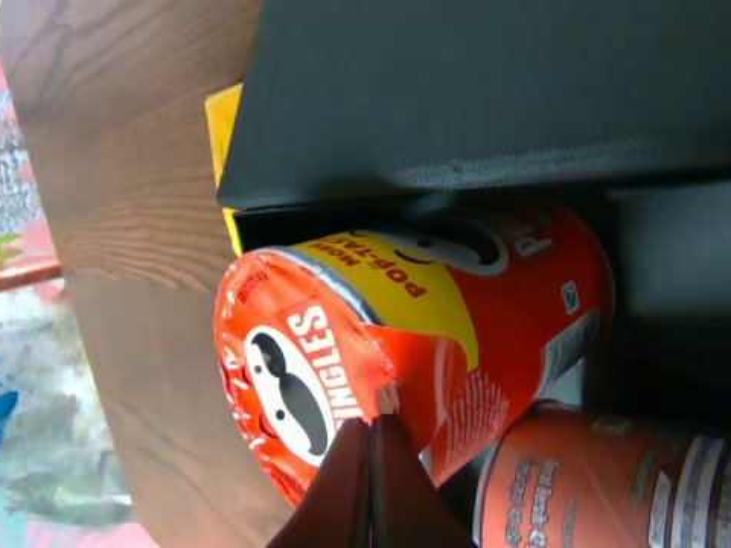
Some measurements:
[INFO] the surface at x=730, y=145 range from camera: 6.1 cm
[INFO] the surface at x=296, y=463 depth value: 12.1 cm
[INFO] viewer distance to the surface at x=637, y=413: 16.0 cm
